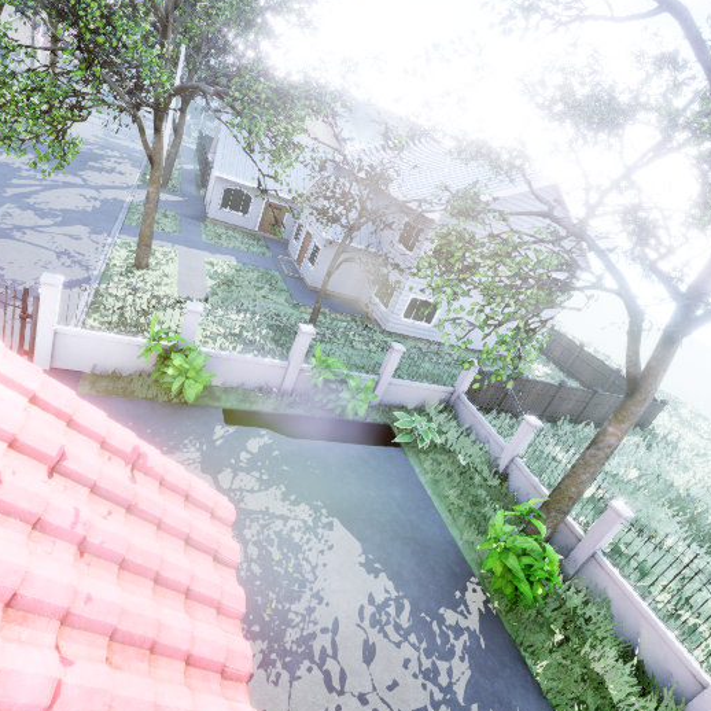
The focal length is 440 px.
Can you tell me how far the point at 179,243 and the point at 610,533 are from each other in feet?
70.9

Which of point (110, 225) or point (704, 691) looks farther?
point (110, 225)

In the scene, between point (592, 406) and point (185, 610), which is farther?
point (592, 406)

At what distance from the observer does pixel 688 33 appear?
7780 millimetres

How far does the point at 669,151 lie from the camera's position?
3229 centimetres

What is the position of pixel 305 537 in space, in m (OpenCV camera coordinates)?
(-1.13, 4.00, 9.90)

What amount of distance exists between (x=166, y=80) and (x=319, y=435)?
10.3 m

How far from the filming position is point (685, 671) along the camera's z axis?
9.53 meters

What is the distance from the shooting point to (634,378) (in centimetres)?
1040

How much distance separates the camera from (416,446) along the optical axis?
14.7 m

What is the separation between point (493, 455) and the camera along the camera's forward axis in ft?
48.6

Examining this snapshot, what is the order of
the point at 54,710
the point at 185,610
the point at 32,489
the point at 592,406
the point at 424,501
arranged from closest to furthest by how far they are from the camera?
the point at 54,710 < the point at 32,489 < the point at 185,610 < the point at 424,501 < the point at 592,406

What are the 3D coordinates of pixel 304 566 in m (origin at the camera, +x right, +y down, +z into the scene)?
(-1.08, 4.33, 9.27)

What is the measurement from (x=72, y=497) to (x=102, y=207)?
24407mm

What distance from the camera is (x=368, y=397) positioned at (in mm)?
13107

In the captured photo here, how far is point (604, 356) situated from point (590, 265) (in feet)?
55.3

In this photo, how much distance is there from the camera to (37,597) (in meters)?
2.80

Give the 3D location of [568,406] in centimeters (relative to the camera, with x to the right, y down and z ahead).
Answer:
(935, 222, 1973)

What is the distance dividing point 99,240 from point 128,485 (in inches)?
749

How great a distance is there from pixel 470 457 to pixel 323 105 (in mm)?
11722

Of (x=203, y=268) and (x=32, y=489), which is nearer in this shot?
(x=32, y=489)

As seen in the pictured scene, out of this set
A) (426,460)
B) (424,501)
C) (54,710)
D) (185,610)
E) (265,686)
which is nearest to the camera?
(54,710)

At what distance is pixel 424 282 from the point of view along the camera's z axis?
68.1 feet
